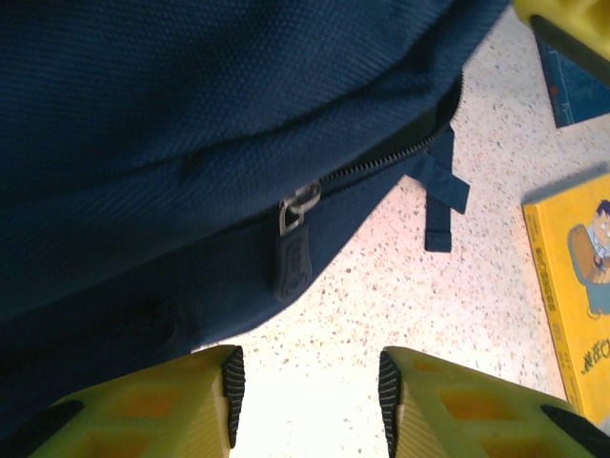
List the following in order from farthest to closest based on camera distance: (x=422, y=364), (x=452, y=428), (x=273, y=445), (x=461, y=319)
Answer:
(x=461, y=319)
(x=273, y=445)
(x=422, y=364)
(x=452, y=428)

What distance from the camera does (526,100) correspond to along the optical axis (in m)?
0.33

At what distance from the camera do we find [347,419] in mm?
241

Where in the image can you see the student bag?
(190, 133)

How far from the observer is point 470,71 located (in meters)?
0.30

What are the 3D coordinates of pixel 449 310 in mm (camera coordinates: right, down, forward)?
(110, 63, 282)

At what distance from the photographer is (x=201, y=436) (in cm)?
6.3

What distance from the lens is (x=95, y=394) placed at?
0.216 feet

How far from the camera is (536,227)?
319 millimetres

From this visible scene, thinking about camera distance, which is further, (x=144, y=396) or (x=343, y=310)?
(x=343, y=310)

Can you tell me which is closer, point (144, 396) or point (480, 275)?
point (144, 396)

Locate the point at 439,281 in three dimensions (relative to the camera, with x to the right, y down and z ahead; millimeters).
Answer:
(102, 40, 280)

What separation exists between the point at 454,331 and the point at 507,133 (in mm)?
177

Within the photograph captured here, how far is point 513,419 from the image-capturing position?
0.06 metres

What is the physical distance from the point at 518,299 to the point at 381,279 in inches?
5.66

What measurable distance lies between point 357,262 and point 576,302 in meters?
0.23

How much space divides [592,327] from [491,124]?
0.21 meters

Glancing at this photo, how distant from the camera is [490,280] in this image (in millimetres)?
302
